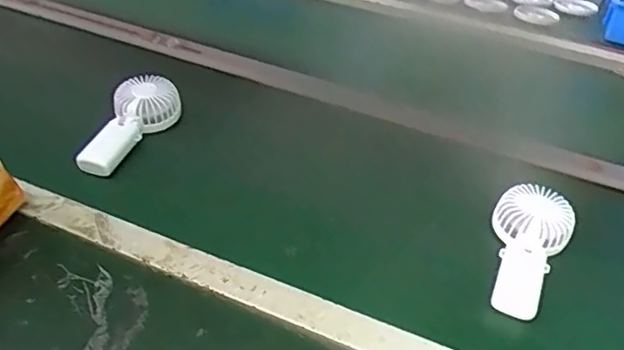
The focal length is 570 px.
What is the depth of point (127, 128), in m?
0.741
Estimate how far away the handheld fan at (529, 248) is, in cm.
63.7
